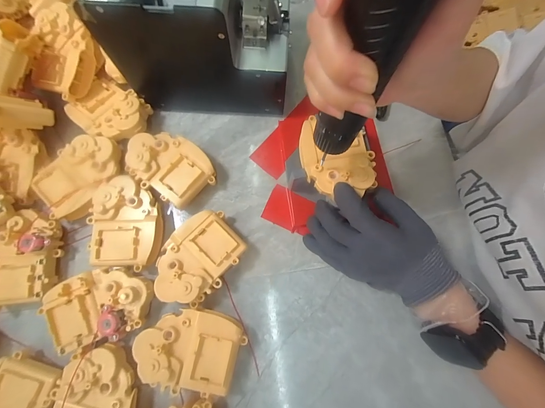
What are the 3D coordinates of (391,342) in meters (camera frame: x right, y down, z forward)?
(0.128, 0.150, 0.279)

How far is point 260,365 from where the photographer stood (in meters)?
0.274

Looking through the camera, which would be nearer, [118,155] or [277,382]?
[277,382]

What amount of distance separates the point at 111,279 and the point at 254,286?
5.92 inches

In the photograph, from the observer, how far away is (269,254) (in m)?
0.304

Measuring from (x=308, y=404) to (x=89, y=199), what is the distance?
1.051 feet

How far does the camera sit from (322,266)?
0.987 ft

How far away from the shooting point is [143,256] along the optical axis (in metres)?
0.277

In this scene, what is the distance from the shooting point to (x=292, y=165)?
0.321 metres

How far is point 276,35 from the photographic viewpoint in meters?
0.285

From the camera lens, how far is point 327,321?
0.937 feet

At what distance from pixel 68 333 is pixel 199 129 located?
26.5 centimetres

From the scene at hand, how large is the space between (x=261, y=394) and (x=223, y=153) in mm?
275

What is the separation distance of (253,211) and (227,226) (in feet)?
0.144

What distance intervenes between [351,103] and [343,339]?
0.806 feet

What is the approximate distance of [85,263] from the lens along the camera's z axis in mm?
299

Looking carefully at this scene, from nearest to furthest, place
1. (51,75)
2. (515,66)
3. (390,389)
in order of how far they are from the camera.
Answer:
(515,66) < (390,389) < (51,75)

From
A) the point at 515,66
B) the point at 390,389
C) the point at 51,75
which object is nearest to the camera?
the point at 515,66

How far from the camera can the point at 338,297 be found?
0.957ft

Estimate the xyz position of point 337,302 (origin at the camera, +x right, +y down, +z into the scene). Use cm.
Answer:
(7.3, 11.0, 29.0)

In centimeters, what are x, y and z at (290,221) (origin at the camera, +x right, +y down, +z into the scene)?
(2.2, 2.1, 31.0)

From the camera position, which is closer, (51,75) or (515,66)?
(515,66)
